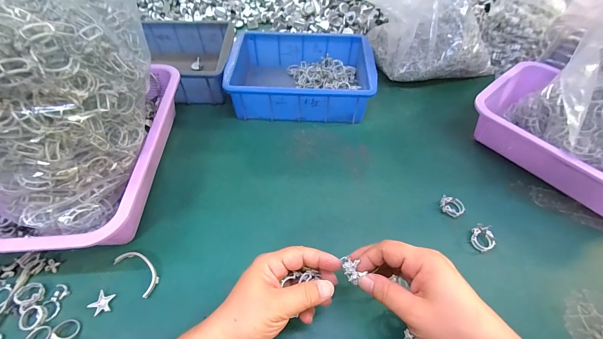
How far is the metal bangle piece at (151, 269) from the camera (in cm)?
32.0
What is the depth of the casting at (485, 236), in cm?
35.0
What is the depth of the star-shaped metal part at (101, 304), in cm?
30.0
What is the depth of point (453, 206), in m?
0.372
